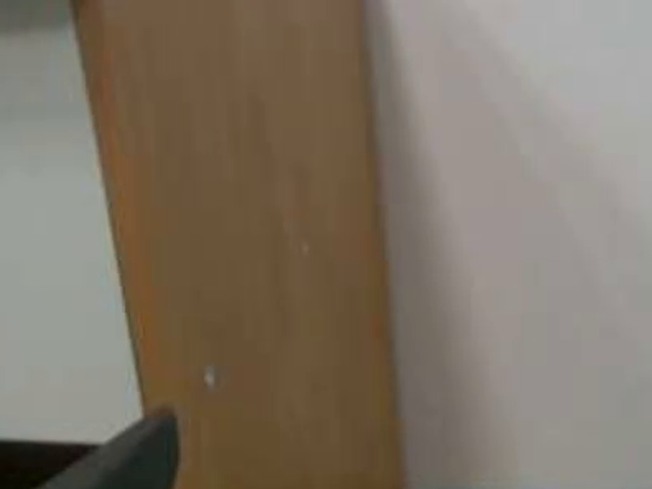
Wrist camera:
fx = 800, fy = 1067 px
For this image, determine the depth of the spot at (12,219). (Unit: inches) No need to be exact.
Around 13 in
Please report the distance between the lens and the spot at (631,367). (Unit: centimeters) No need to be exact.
Around 61 cm
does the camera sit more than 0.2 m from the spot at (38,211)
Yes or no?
Yes
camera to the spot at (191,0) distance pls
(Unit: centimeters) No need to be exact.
Around 36 cm
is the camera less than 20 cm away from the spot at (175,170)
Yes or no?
No
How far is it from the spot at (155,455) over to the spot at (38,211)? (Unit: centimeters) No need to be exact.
Around 23 cm
